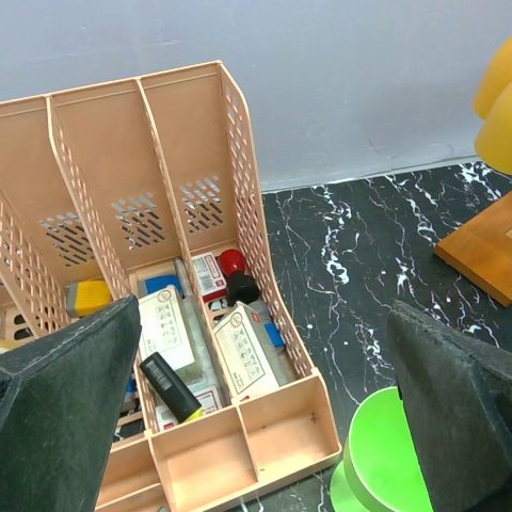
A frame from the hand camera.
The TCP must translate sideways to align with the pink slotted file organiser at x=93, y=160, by 17.9 cm left.
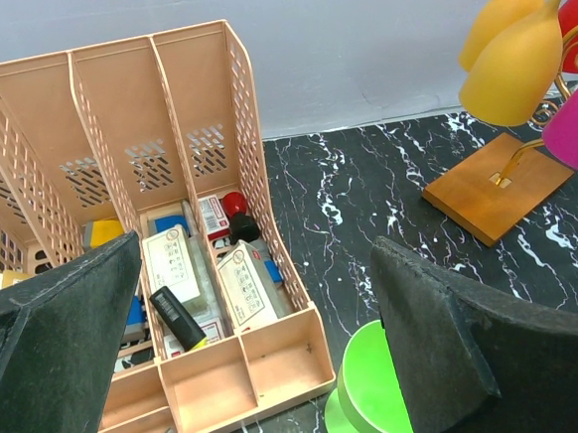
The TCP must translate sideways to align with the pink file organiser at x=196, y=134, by 8.2 cm left.
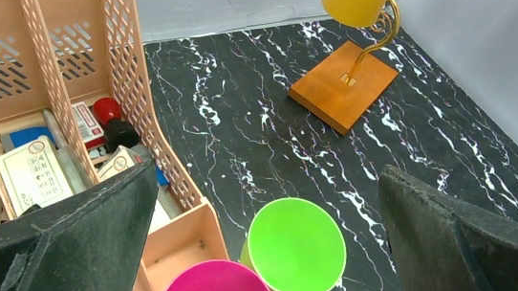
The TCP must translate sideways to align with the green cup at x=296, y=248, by 2.6 cm right.
